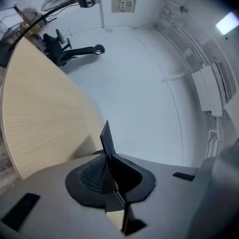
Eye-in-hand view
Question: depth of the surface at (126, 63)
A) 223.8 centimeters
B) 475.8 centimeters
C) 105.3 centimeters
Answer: C

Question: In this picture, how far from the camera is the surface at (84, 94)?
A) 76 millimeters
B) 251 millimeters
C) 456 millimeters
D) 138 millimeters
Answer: C

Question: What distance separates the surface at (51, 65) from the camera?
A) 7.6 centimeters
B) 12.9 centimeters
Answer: B

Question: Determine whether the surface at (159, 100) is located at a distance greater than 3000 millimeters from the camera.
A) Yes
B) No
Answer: B

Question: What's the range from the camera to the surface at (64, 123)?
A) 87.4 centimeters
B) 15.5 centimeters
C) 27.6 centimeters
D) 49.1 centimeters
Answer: B

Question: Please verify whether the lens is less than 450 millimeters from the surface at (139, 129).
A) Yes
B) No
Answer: B

